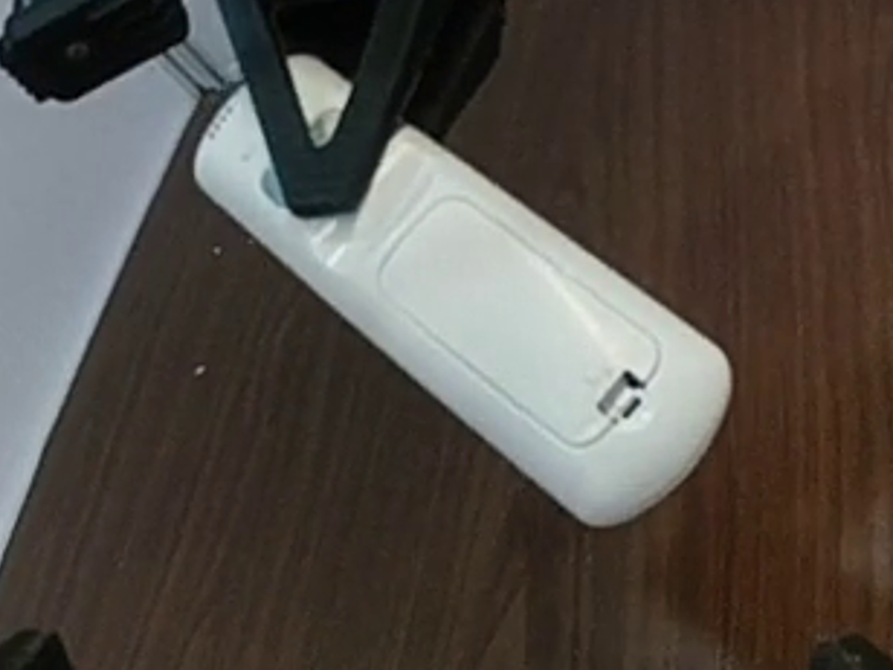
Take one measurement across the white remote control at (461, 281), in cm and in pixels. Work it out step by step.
Physical size ≈ 4.2 cm
Edges: (397, 360), (523, 208)
Size in the image = √((523 − 397)² + (360 − 208)²) = 197 px
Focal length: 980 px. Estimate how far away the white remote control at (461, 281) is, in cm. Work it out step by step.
Depth = focal length × physical size / size in the image = 980 × 4.2 / 197 = 20.9 cm
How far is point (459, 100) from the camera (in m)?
0.260
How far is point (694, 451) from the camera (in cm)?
18.4
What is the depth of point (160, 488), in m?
0.563
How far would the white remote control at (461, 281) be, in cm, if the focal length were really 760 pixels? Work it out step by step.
Depth = focal length × physical size / size in the image = 760 × 4.2 / 197 = 16.2 cm
